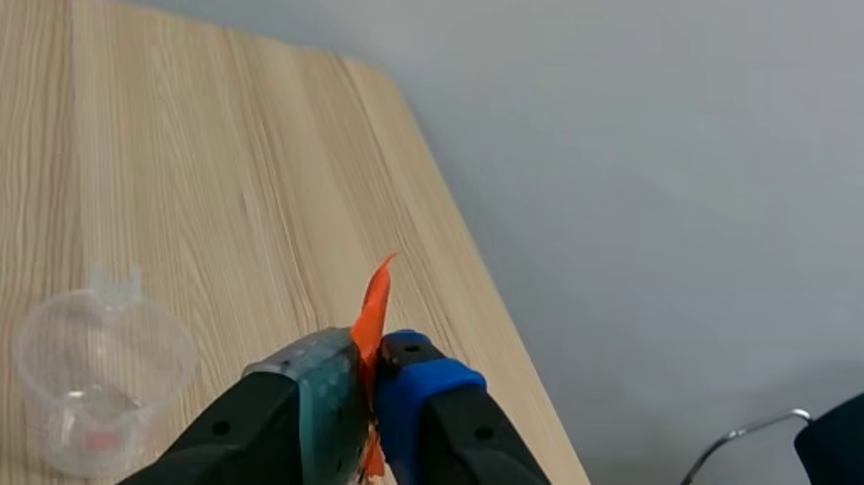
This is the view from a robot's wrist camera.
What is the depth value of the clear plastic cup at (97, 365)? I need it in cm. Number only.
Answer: 44.6
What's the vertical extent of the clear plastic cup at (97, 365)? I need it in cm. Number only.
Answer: 8.7
